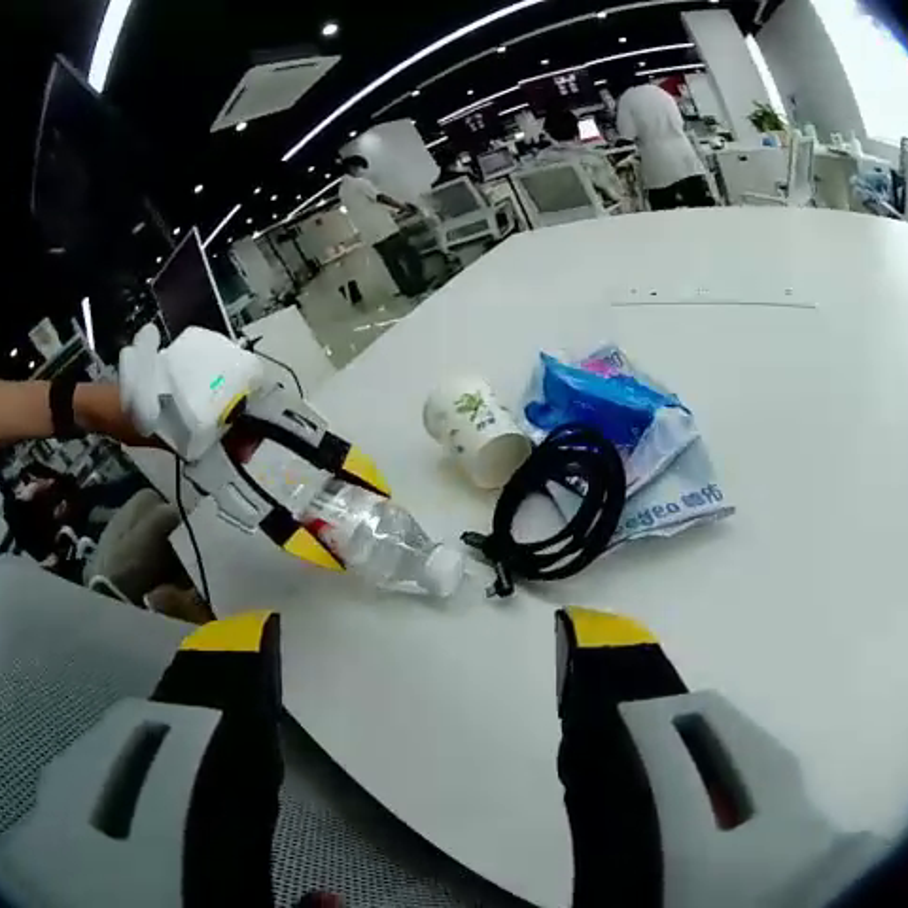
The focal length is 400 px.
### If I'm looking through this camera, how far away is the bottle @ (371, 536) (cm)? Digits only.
25.0

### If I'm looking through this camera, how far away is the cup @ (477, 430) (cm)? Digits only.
29.1

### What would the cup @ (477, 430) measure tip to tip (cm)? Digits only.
9.3

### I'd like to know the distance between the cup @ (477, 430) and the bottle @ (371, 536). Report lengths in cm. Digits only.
10.9

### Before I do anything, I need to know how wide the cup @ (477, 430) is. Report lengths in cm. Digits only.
5.7

